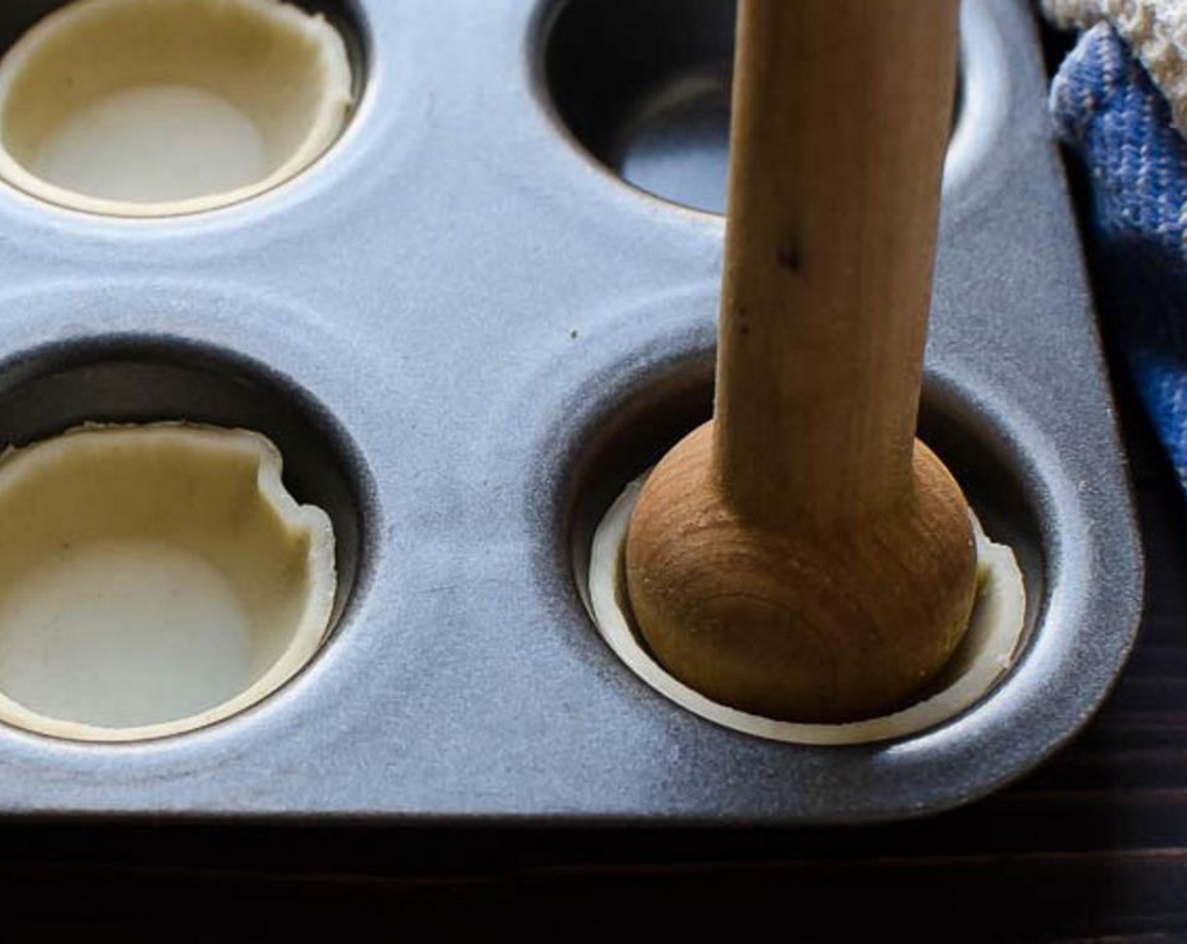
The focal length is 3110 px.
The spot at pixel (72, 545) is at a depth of 339 mm.
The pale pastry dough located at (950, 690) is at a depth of 306 mm.
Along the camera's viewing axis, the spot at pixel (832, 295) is 275 mm out.
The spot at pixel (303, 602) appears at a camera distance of 325 mm.
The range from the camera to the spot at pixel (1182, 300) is 337 mm.
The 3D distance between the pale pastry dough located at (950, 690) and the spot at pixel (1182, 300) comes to 58 mm.
